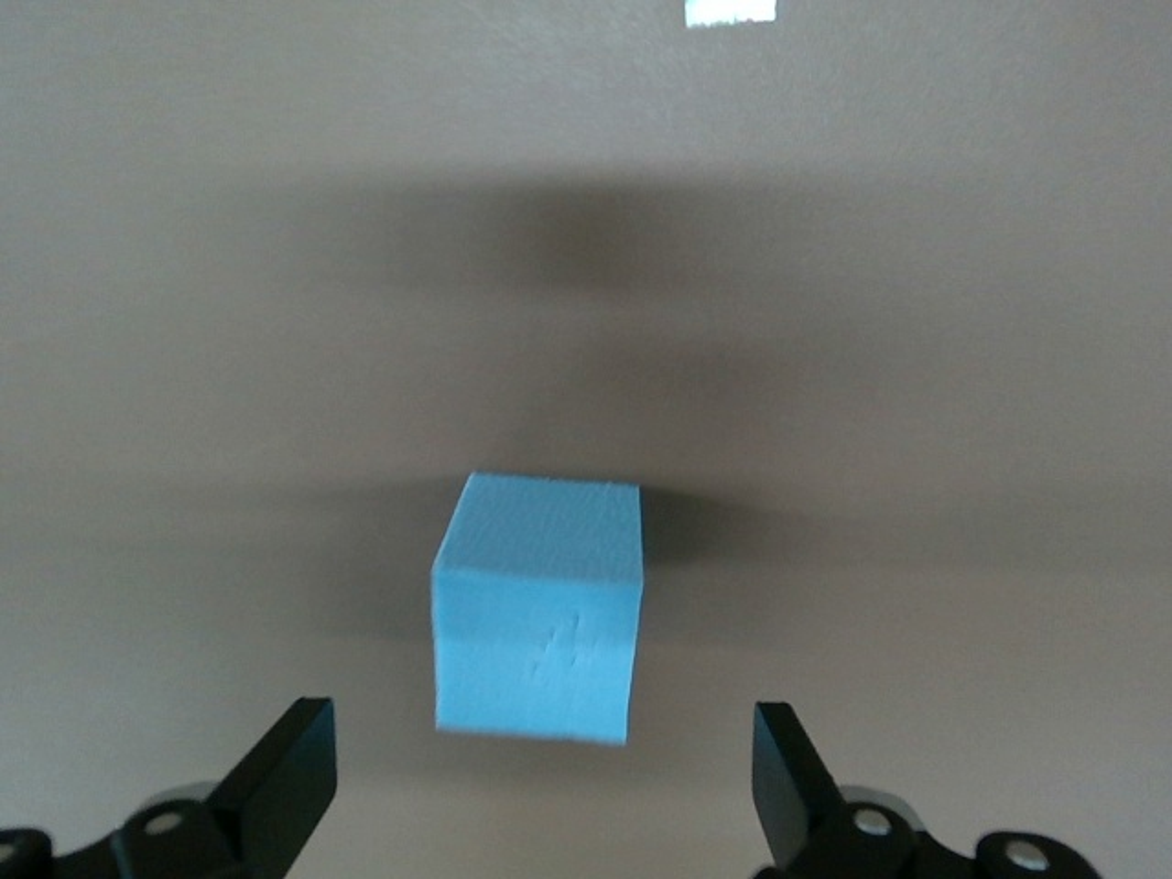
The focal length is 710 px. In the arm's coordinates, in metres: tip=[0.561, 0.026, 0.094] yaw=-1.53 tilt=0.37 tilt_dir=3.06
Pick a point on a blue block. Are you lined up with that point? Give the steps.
Blue block: pixel (539, 563)
Where the gripper would land: (557, 636)
Error right in the image ≈ -0.005 m
Error up in the image ≈ 0.015 m
Image right, in the arm's axes = (cos(yaw), sin(yaw)) = (cos(-1.53), sin(-1.53)) = (0.041, -0.999)
Image up, in the arm's axes = (-sin(yaw), cos(yaw)) = (0.999, 0.041)
Move = error right × image right + error up × image up = -0.005 × (0.041, -0.999) + 0.015 × (0.999, 0.041) = (0.015, 0.006) m
New position = tip + move = (0.561, 0.026) + (0.015, 0.006) = (0.576, 0.032) m
Length of the move = √(0.015² + 0.006²) = 0.016 m
Lined up (within 0.02 m)? 0.016 < 0.02, so yes
